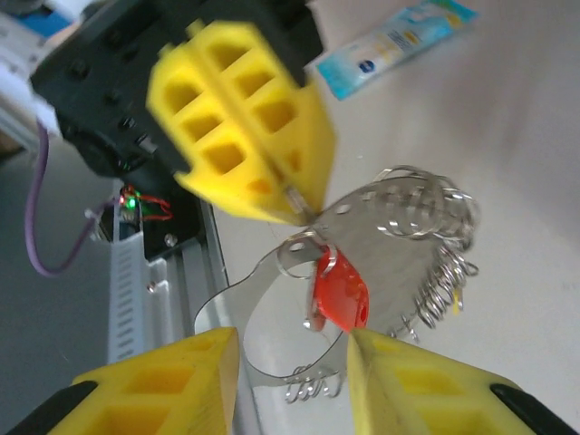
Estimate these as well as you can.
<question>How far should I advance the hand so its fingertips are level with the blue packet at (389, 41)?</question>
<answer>I'd say 15.7 inches.</answer>
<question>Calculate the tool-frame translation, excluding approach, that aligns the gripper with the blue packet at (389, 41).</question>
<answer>The alignment correction needed for the blue packet at (389, 41) in gripper coordinates is 4.5 inches to the right and 2.8 inches up.</answer>
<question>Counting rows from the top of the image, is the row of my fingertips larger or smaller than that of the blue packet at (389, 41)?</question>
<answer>The row number is larger for the fingertips.</answer>
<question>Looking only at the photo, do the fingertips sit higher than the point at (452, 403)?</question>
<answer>Yes.</answer>
